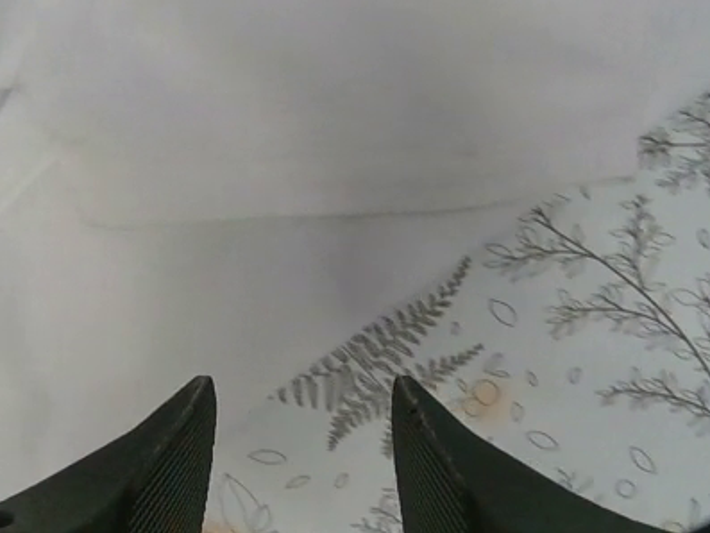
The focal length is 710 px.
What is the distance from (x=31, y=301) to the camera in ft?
0.745

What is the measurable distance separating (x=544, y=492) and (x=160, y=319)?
164 mm

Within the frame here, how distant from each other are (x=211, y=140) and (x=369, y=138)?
4.7 cm

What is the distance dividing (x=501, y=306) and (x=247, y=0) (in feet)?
0.383

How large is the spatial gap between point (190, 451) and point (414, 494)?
38 millimetres

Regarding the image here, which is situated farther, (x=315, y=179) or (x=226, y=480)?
(x=226, y=480)

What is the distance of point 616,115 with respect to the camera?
0.203 metres

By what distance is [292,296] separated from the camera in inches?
8.70

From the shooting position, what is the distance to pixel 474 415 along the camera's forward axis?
0.743 feet

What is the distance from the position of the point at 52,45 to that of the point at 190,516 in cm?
15.6

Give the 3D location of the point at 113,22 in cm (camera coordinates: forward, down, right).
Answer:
(20.5, -7.2, -7.1)

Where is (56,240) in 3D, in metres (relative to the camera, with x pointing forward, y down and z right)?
(0.221, -0.008, -0.097)

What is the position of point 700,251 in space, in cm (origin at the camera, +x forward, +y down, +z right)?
(21.0, -0.4, 10.0)

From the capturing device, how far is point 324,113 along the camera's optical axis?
0.681 feet

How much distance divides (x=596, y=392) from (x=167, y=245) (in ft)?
0.466

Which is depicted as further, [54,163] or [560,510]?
[54,163]

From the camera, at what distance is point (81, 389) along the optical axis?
234mm

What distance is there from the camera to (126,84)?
0.209 m

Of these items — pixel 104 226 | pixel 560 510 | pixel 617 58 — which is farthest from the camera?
pixel 104 226

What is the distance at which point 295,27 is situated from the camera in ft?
0.664

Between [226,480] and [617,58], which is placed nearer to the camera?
[617,58]

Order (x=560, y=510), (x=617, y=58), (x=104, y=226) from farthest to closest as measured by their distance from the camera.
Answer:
(x=104, y=226) > (x=617, y=58) > (x=560, y=510)

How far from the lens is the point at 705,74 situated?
0.199 meters
